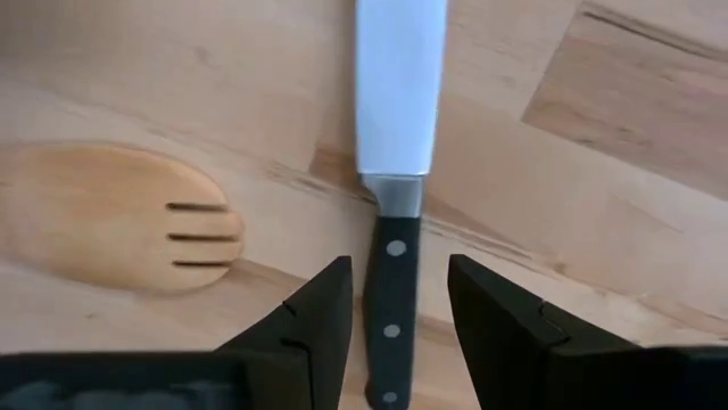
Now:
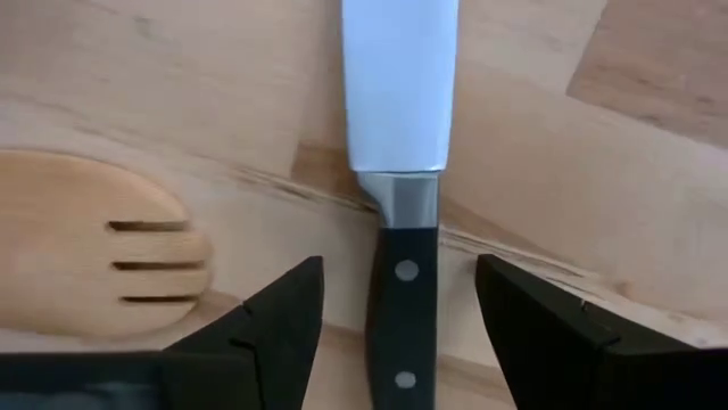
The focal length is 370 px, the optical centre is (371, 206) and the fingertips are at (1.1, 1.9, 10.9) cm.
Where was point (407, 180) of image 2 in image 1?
[400, 181]
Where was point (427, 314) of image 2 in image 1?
[409, 281]
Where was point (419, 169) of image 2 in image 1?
[409, 173]
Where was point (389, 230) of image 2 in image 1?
[384, 218]
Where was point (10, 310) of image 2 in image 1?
[87, 268]
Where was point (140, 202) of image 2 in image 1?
[192, 188]
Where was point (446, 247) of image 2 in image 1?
[426, 231]
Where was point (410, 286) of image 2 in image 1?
[398, 260]
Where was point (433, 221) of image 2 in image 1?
[418, 212]
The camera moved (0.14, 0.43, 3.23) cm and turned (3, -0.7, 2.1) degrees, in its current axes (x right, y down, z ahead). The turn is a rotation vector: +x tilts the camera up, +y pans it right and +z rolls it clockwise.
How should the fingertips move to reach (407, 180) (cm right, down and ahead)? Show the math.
Same point in image 1: (400, 181)
Lens distortion: small
With the camera's turn undone = (400, 181) rotated by (-3, 0.7, -2.1) degrees = (404, 199)
Shift in y = 199 - 180 = 19 px
Pixels from centre = 199 - 206 = -7 px
Depth = (focal length × move down - pixels from centre × move ahead) / shift = (370 × 0.43 - (-7) × 3.23) / 19 = (159.1 - (-22.61)) / 19 = 181.71 / 19 = 9.6 cm
Right of the camera = (x - centre x) × depth / focal length = (407 - 371) × 9.6 / 370 = 0.9 cm
Down from the camera = (y - centre y) × depth / focal length = (180 - 206) × 9.6 / 370 = -0.7 cm
Offset = (right, down, depth) - fingertips = (0.9, -0.7, 9.6) - (1.1, 1.9, 10.9) = (-0.2, -2.6, -1.3) cm
Between the fingers? no
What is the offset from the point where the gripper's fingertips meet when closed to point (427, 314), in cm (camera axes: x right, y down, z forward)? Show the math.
Same point in image 1: (409, 281)
Lens distortion: small
With the camera's turn undone = (409, 281) rotated by (-3, 0.7, -2.1) degrees = (417, 300)
Shift in y = 300 - 314 = -14 px
Pixels from centre = 300 - 206 = 94 px
Depth = (focal length × move down - pixels from centre × move ahead) / shift = (370 × 0.43 - 94 × 3.23) / (-14) = (159.1 - 303.62) / (-14) = -144.52 / (-14) = 10.3 cm
Right of the camera = (x - centre x) × depth / focal length = (427 - 371) × 10.3 / 370 = 1.6 cm
Down from the camera = (y - centre y) × depth / focal length = (314 - 206) × 10.3 / 370 = 3.0 cm
Offset = (right, down, depth) - fingertips = (1.6, 3.0, 10.3) - (1.1, 1.9, 10.9) = (0.5, 1.1, -0.6) cm
Between the fingers? yes
